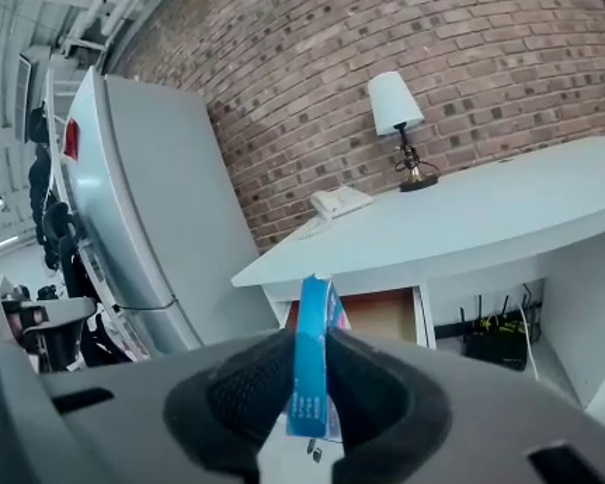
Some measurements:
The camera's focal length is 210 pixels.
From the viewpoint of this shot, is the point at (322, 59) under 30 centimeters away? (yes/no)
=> No.
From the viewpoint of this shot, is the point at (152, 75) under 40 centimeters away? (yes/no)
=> No.
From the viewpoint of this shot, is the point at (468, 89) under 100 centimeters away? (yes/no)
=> Yes.
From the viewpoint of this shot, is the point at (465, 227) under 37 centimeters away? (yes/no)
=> Yes.
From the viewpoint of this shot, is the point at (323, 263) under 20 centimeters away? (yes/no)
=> No.
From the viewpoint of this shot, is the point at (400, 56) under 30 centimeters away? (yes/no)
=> No.
